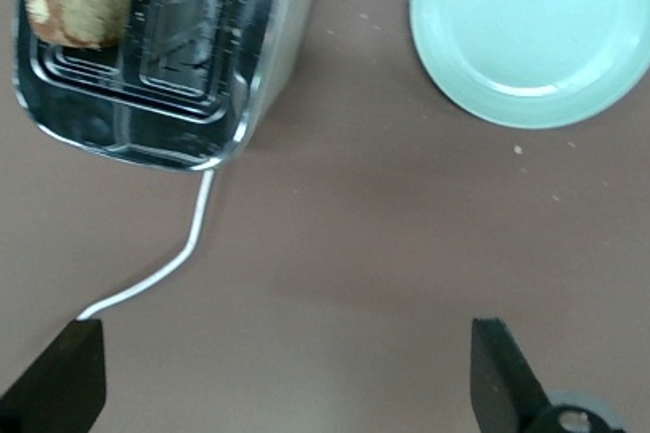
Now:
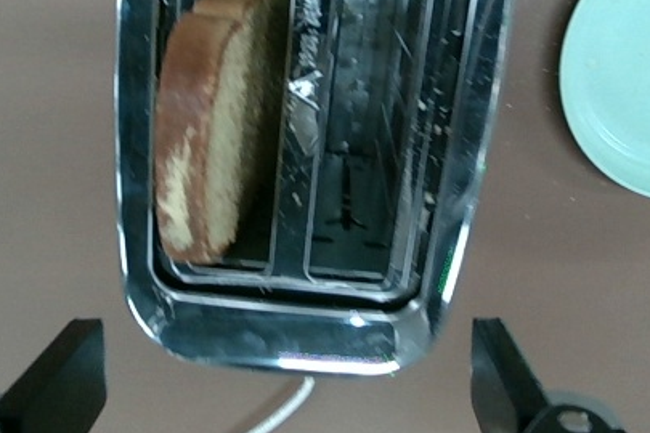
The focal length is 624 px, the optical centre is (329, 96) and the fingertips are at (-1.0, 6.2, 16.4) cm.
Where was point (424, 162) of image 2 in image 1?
[232, 2]
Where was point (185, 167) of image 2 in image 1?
out of view
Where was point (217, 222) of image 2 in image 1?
[73, 14]
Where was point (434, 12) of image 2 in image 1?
out of view
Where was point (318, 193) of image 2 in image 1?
[160, 21]
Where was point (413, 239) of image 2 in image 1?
[220, 62]
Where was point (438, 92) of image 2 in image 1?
out of view
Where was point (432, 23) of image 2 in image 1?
out of view
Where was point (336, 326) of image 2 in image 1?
[159, 121]
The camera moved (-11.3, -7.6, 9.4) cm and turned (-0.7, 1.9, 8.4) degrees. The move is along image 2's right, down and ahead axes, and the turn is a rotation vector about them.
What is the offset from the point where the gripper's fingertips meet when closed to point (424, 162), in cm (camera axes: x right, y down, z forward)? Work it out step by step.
Match in image 1: (232, 2)
Lens distortion: small
Corrected for the turn = (232, 2) rotated by (0.7, -1.9, -8.4) degrees = (197, 10)
Parallax in x = 197 - 424 = -227 px
Pixels from centre = 197 - 329 = -132 px
Depth = (focal length * move right - pixels from centre * move ahead) / parallax = (624 * (-11.3) - (-132) * 9.4) / (-227) = (-7051.2 - (-1240.8)) / (-227) = -5810.4 / (-227) = 25.6 cm
Right of the camera = (x - centre x) * depth / focal length = (424 - 329) * 25.6 / 624 = 3.9 cm
Down from the camera = (y - centre y) * depth / focal length = (162 - 96) * 25.6 / 624 = 2.7 cm
Offset = (right, down, depth) - fingertips = (3.9, 2.7, 25.6) - (-1.0, 6.2, 16.4) = (4.9, -3.5, 9.2) cm
Would the fingertips close on that exact spot? no
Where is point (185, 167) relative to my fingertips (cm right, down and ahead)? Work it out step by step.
Match in image 1: out of view, so can't triangulate
Depth by eye: about 20.8 cm
Right of the camera = (x - centre x) * depth / focal length = (185 - 329) * 20.8 / 624 = -4.8 cm
Down from the camera = (y - centre y) * depth / focal length = (167 - 96) * 20.8 / 624 = 2.4 cm
Offset = (right, down, depth) - fingertips = (-4.8, 2.4, 20.8) - (-1.0, 6.2, 16.4) = (-3.8, -3.8, 4.4) cm
Would the fingertips close on that exact spot? no
